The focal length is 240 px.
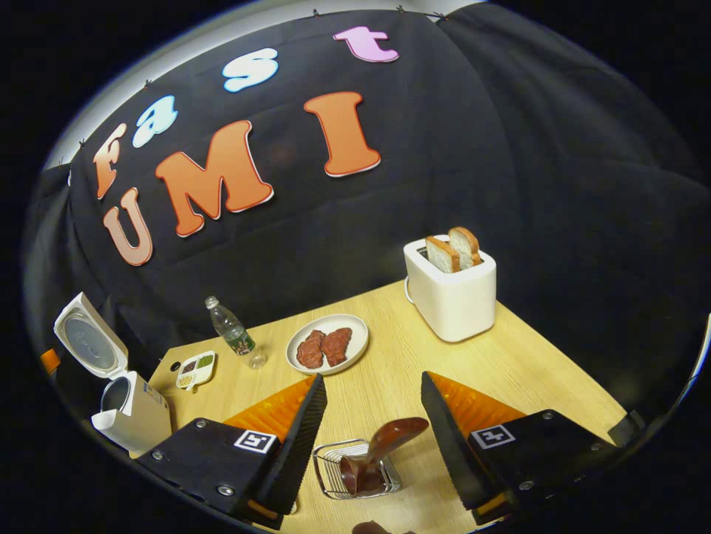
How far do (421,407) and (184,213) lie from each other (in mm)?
837

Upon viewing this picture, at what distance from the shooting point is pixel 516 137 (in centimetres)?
53.7

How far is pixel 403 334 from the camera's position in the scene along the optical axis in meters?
0.478

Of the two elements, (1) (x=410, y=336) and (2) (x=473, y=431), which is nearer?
(2) (x=473, y=431)

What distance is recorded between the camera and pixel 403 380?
0.360 meters

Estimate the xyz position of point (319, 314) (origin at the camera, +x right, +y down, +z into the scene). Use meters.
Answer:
(-0.105, 0.154, 0.673)

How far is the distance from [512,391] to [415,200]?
59.7 cm

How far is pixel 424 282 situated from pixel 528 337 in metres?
0.232

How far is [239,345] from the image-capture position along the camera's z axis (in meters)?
0.476

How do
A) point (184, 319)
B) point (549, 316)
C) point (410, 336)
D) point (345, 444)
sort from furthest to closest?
1. point (184, 319)
2. point (549, 316)
3. point (410, 336)
4. point (345, 444)

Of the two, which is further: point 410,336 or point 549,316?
point 549,316

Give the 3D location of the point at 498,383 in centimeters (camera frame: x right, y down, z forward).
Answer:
(21.5, 20.2, 27.5)

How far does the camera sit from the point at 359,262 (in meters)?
0.726

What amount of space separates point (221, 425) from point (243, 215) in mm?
671

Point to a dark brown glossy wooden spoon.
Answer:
(381, 449)

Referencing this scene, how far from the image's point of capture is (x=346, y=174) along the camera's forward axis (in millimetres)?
612

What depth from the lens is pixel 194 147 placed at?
51.3 centimetres

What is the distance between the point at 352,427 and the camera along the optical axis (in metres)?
0.295

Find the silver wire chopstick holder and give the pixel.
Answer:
(332, 471)
